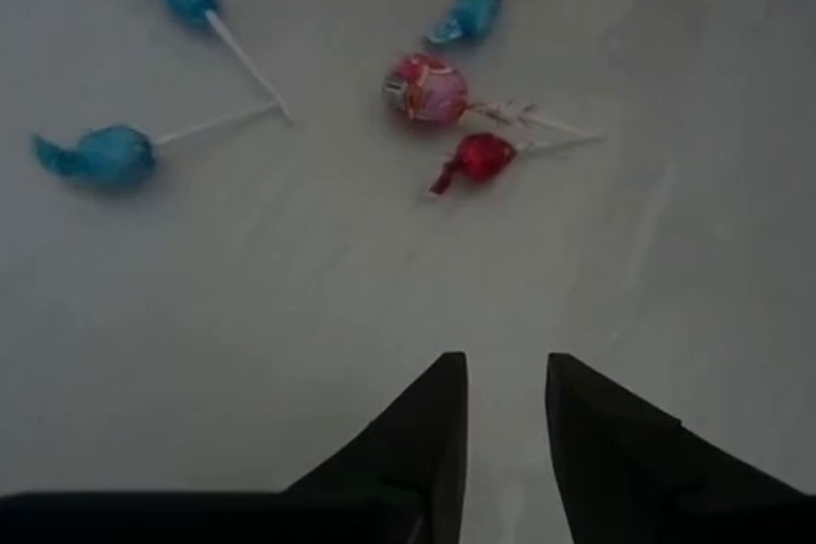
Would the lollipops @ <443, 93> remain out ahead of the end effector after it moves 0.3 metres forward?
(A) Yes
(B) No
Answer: B
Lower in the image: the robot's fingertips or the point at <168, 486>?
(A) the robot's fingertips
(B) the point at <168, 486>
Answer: B
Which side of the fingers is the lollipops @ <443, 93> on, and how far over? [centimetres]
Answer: Left by 1.8 centimetres.
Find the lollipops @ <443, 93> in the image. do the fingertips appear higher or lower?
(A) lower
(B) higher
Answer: A
